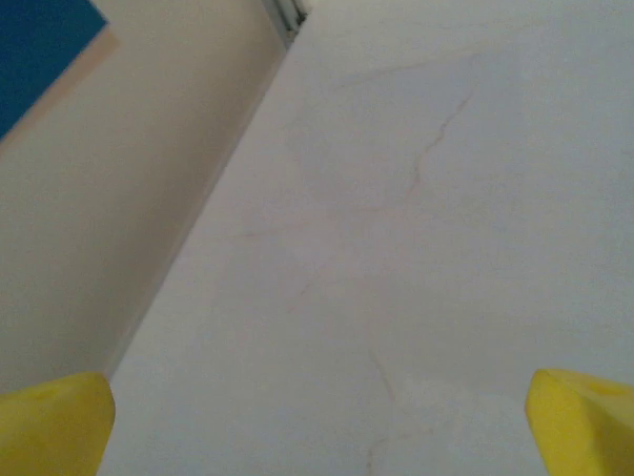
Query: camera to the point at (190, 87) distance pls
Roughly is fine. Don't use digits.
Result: Forty-two centimetres.
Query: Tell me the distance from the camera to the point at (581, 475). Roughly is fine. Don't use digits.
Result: Eight centimetres.
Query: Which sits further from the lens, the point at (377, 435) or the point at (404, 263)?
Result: The point at (404, 263).
